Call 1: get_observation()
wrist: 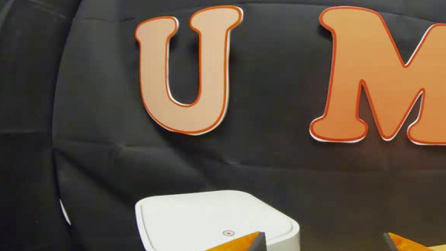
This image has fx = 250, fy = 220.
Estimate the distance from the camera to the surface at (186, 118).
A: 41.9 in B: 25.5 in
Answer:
B
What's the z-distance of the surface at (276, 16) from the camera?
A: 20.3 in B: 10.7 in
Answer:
A
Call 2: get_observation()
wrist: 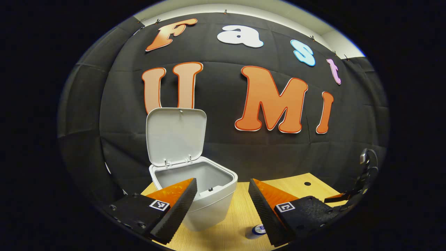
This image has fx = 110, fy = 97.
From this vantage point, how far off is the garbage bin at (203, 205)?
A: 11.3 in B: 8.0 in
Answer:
B
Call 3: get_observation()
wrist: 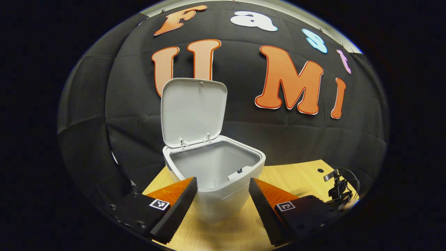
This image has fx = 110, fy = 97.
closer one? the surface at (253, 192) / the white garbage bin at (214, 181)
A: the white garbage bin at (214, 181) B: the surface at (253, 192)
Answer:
B
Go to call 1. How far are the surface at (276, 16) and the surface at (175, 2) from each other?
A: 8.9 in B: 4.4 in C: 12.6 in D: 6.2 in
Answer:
C
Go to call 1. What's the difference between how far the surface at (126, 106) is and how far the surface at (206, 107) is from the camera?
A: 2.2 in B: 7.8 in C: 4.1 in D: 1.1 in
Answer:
C
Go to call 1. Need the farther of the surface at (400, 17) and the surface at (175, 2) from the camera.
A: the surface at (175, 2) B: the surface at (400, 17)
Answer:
A
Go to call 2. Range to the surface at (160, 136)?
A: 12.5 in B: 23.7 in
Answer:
A
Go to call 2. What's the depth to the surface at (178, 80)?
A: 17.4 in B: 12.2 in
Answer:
A
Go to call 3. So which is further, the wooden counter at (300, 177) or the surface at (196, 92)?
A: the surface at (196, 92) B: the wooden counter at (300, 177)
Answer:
B
